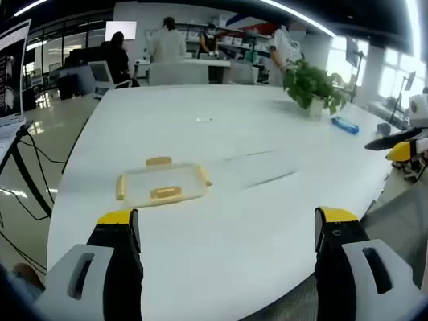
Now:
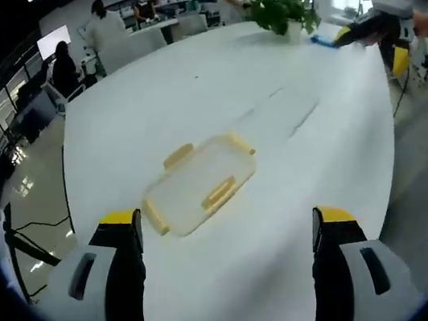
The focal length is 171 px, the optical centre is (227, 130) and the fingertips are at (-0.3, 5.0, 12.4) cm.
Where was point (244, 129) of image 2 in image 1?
[216, 167]
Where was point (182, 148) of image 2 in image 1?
[163, 157]
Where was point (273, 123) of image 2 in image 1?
[241, 173]
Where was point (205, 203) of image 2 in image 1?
[153, 193]
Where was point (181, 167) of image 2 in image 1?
[156, 171]
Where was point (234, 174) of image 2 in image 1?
[182, 187]
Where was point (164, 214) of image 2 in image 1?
[127, 190]
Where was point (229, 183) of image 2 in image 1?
[175, 190]
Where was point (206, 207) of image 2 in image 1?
[152, 197]
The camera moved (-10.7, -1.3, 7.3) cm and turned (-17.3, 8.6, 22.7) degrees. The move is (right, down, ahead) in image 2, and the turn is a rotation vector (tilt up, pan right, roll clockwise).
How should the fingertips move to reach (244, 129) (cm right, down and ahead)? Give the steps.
Same point in image 1: (216, 167)
Lens distortion: small
Corrected for the turn = (216, 167) rotated by (17.3, -8.6, -22.7) degrees = (196, 123)
Shift in x = 196 − 244 = -48 px
Pixels from centre = 196 − 227 = -31 px
Depth = (focal length × move right − pixels from centre × move ahead) / shift = (171 × (-10.7) − (-31) × 7.3) / (-48) = (-1829.7 − (-226.3)) / (-48) = -1603.4 / (-48) = 33.4 cm
Right of the camera ≈ 3.5 cm
Down from the camera ≈ -0.2 cm
Offset = (right, down, depth) − fingertips = (3.5, -0.2, 33.4) − (-0.3, 5.0, 12.4) = (3.8, -5.2, 21.0) cm
Would closing now pinch that exact spot? no
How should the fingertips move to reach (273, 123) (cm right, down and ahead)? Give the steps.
Same point in image 1: (241, 173)
Lens distortion: small
Corrected for the turn = (241, 173) rotated by (17.3, -8.6, -22.7) degrees = (221, 118)
Shift in x = 221 − 273 = -52 px
Pixels from centre = 221 − 227 = -6 px
Depth = (focal length × move right − pixels from centre × move ahead) / shift = (171 × (-10.7) − (-6) × 7.3) / (-52) = (-1829.7 − (-43.8)) / (-52) = -1785.9 / (-52) = 34.3 cm
Right of the camera ≈ 9.5 cm
Down from the camera ≈ -1.4 cm
Offset = (right, down, depth) − fingertips = (9.5, -1.4, 34.3) − (-0.3, 5.0, 12.4) = (9.8, -6.4, 21.9) cm
Would closing now pinch that exact spot? no
